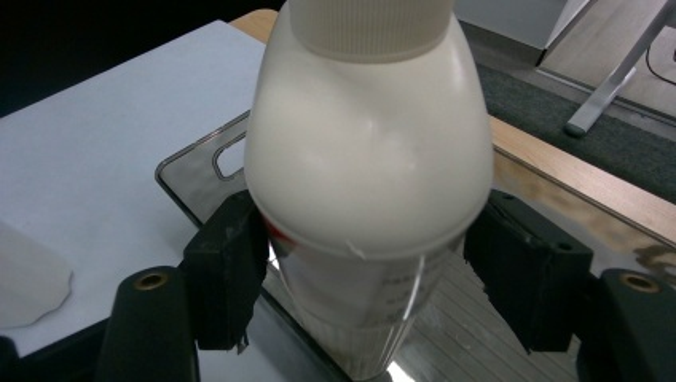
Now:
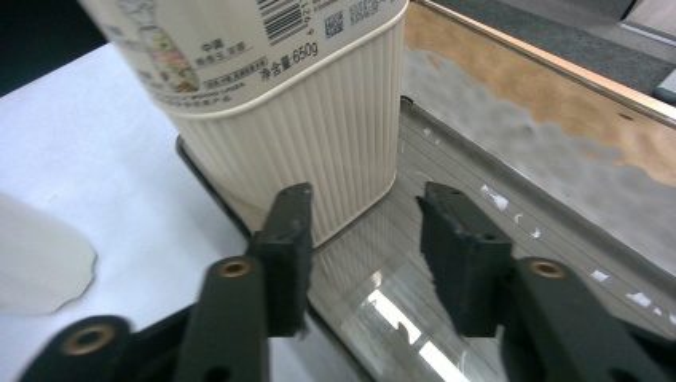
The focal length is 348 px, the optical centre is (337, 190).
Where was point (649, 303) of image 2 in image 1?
hidden
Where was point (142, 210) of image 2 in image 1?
[115, 232]
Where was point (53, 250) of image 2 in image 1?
[37, 266]
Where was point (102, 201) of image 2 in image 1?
[77, 226]
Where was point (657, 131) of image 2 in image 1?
[501, 159]
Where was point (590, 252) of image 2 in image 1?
hidden
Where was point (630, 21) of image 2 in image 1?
[543, 67]
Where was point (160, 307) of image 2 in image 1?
hidden
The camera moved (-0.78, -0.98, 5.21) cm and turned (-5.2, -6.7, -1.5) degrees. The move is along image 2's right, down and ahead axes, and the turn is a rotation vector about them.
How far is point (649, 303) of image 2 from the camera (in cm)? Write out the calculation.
In image 1: hidden, so can't triangulate
Estimated depth ≈ 16.8 cm
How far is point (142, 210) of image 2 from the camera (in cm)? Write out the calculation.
In image 1: (115, 232)
Lens distortion: small
With the camera's turn undone = (115, 232) rotated by (5.2, 6.7, 1.5) degrees = (169, 194)
Parallax in x = 169 − 142 = 27 px
Pixels from centre = 169 − 337 = -168 px
Depth = (focal length × move right − pixels from centre × move ahead) / parallax = (348 × (-0.78) − (-168) × 5.21) / 27 = (-271.44 − (-875.28)) / 27 = 603.84 / 27 = 22.4 cm
